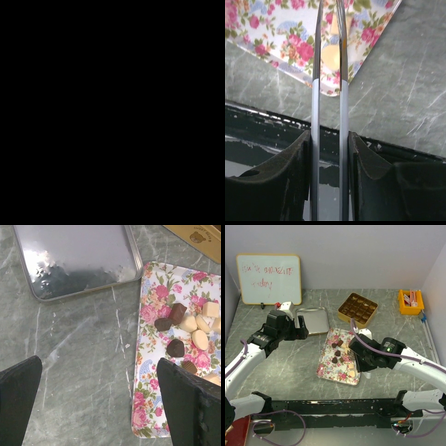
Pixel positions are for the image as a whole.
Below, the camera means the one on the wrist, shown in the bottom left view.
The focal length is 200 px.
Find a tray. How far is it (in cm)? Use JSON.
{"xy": [155, 294], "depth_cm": 35.2}
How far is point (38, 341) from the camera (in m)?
0.296
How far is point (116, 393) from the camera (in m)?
0.329
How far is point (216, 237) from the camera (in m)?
0.337
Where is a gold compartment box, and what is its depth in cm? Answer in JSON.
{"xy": [215, 241], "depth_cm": 34.5}
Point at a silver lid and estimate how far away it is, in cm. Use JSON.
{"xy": [77, 257], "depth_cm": 31.4}
